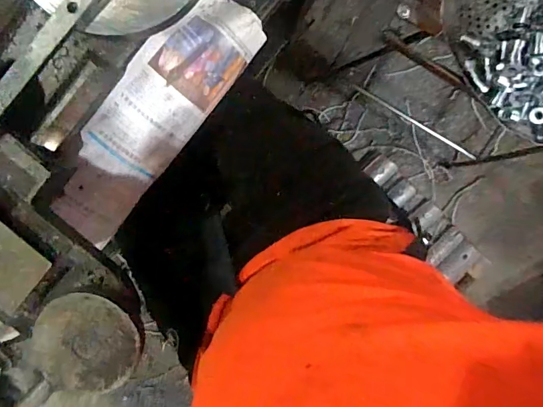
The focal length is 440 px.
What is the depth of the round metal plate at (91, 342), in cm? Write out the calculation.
Opposite edges: (27, 343), (143, 342)
Physical size ≈ 10.6 cm
Size in the image = √((143 − 27)² + (343 − 342)²) = 116 px
Distance = focal length × physical size / size in the image = 440 × 10.6 / 116 = 40.2 cm
